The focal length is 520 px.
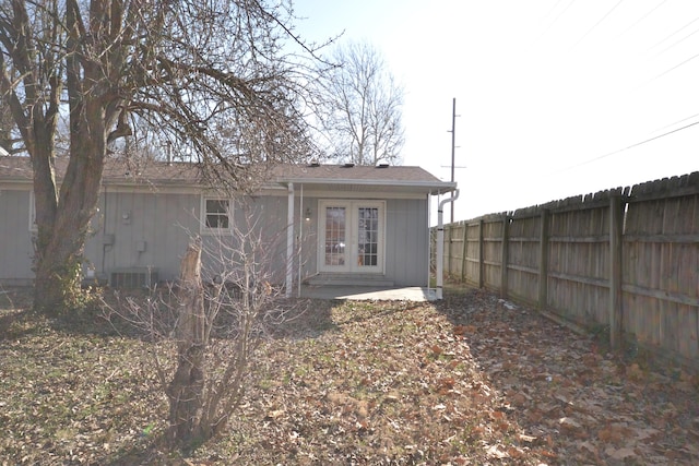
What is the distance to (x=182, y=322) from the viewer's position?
12.2 feet

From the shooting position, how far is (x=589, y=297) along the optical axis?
6738 mm

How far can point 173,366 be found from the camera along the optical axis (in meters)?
4.14

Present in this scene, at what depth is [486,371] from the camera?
5605mm

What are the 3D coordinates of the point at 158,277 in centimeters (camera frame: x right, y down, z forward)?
(-442, 104, 1209)

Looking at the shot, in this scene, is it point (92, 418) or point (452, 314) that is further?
point (452, 314)

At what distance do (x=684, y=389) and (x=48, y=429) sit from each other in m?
5.25

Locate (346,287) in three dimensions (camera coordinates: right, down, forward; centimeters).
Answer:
(-6, 127, 1212)

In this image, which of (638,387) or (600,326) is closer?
(638,387)

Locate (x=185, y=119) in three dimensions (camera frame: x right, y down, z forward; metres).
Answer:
(-2.19, -1.51, 6.94)

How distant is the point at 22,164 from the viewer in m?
12.4

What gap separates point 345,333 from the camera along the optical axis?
24.9 feet

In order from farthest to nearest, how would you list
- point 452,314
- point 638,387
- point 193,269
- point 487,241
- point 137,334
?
point 487,241
point 452,314
point 137,334
point 638,387
point 193,269

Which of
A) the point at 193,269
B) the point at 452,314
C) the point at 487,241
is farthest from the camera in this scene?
the point at 487,241

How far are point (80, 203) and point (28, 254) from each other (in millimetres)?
4749

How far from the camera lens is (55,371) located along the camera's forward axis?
548 cm

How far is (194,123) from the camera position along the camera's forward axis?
23.0ft

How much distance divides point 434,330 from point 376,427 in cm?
376

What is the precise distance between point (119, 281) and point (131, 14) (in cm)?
716

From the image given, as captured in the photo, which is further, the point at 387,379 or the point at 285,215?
the point at 285,215

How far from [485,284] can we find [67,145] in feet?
34.9

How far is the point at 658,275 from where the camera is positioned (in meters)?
5.18

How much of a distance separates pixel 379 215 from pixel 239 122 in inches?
233
